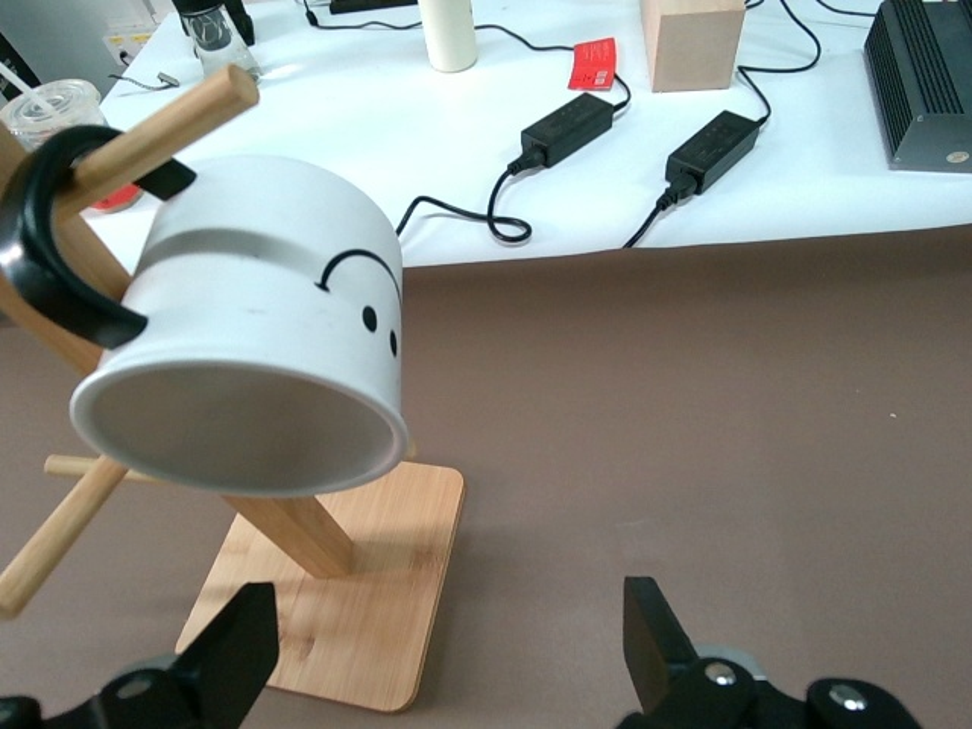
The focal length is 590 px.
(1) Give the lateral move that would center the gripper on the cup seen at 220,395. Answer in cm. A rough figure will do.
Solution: 8 cm left, more or less.
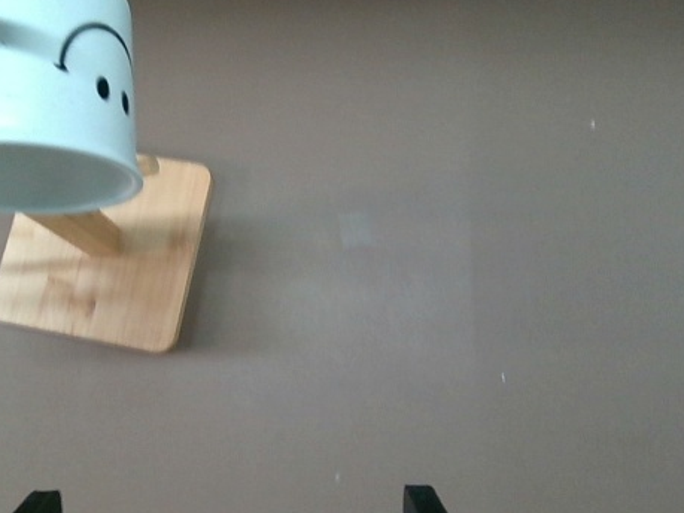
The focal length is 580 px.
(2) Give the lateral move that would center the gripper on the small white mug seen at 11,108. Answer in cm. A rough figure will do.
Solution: 8 cm left, more or less.
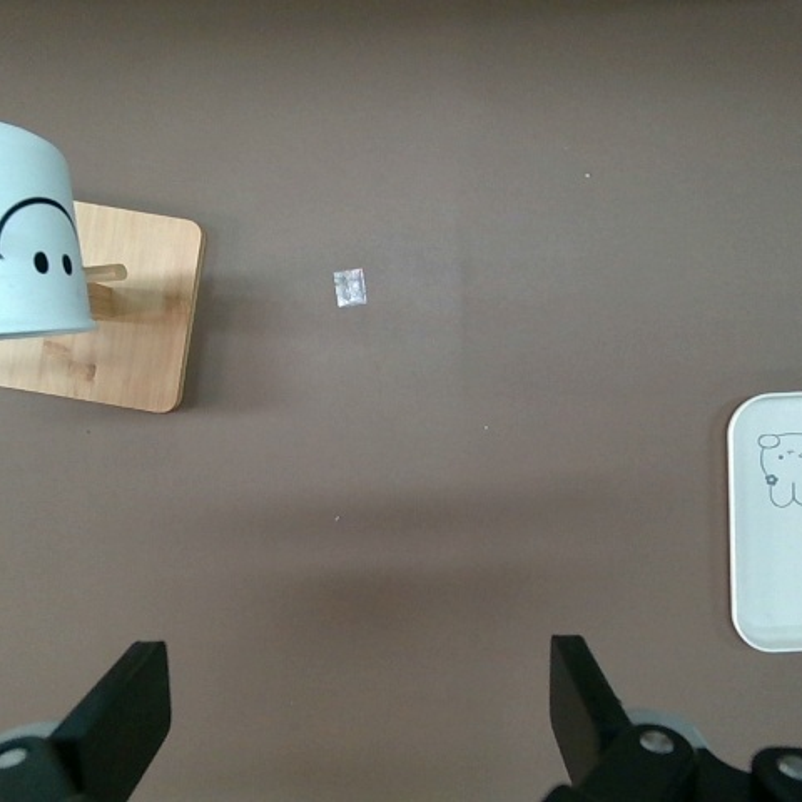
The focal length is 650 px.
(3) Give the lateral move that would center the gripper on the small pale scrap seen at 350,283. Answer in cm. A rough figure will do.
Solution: 4 cm left, more or less.
